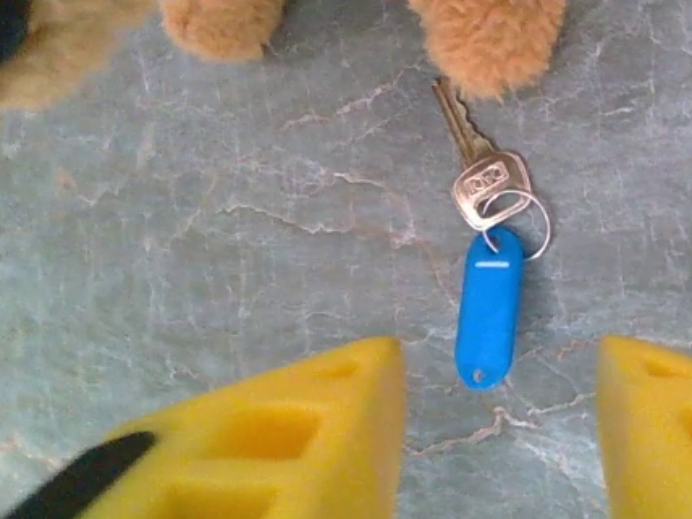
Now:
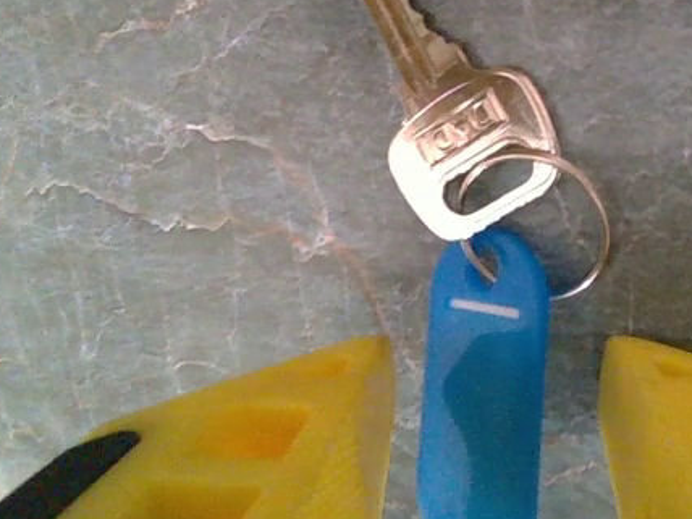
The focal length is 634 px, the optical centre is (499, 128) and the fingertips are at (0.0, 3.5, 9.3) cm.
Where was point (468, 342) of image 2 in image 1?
[482, 284]
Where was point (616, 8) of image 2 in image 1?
[558, 128]
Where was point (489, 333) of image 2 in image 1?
[493, 278]
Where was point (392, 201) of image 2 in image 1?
[449, 215]
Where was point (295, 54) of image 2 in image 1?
[403, 139]
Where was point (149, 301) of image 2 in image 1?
[294, 276]
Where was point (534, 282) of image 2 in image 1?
[516, 251]
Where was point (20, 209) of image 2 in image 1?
[209, 221]
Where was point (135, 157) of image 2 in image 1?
[298, 191]
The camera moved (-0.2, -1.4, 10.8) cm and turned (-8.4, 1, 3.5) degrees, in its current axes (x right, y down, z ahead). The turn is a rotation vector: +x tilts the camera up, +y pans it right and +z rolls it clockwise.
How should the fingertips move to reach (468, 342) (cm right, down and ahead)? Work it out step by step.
Same point in image 1: (482, 284)
Lens distortion: small
Corrected for the turn = (482, 284) rotated by (8.4, -1, -3.5) degrees = (478, 189)
Disparity in y = 189 - 342 = -153 px
Pixels from centre = 189 - 128 = 61 px
Depth = (focal length × move down - pixels from centre × move ahead) / disparity = (634 × (-1.4) - 61 × 10.8) / (-153) = (-887.6 - 658.8) / (-153) = -1546.4 / (-153) = 10.1 cm
Right of the camera = (x - centre x) × depth / focal length = (468 - 499) × 10.1 / 634 = -0.5 cm
Down from the camera = (y - centre y) × depth / focal length = (342 - 128) × 10.1 / 634 = 3.4 cm
Offset = (right, down, depth) - fingertips = (-0.5, 3.4, 10.1) - (0.0, 3.5, 9.3) = (-0.5, -0.1, 0.8) cm
Between the fingers? maybe
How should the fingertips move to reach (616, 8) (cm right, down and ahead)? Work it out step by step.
Same point in image 1: (558, 128)
Lens distortion: small
Corrected for the turn = (558, 128) rotated by (8.4, -1, -3.5) degrees = (544, 31)
Disparity in x = 544 - 616 = -72 px
Pixels from centre = 544 - 499 = 45 px
Depth = (focal length × move right - pixels from centre × move ahead) / disparity = (634 × (-0.2) - 45 × 10.8) / (-72) = (-126.8 - 486) / (-72) = -612.8 / (-72) = 8.5 cm
Right of the camera = (x - centre x) × depth / focal length = (616 - 499) × 8.5 / 634 = 1.6 cm
Down from the camera = (y - centre y) × depth / focal length = (8 - 128) × 8.5 / 634 = -1.6 cm
Offset = (right, down, depth) - fingertips = (1.6, -1.6, 8.5) - (0.0, 3.5, 9.3) = (1.6, -5.1, -0.8) cm
Between the fingers? no
